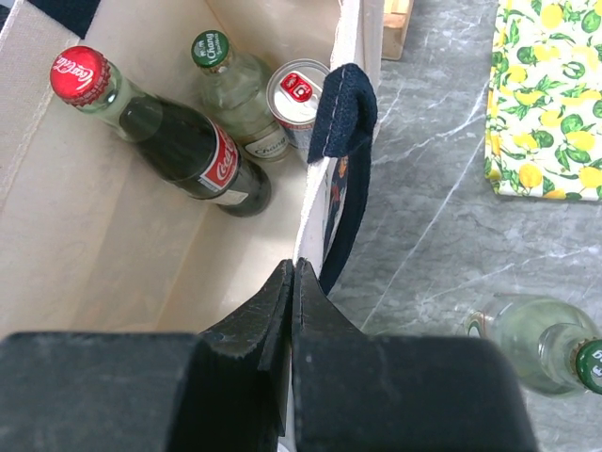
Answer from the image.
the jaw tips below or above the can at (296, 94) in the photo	below
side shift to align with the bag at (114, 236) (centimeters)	left 13.7
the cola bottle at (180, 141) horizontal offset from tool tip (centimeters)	left 7.6
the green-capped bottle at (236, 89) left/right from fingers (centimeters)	left 4.9
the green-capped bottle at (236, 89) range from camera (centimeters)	27.3
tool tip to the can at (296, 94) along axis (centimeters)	16.3
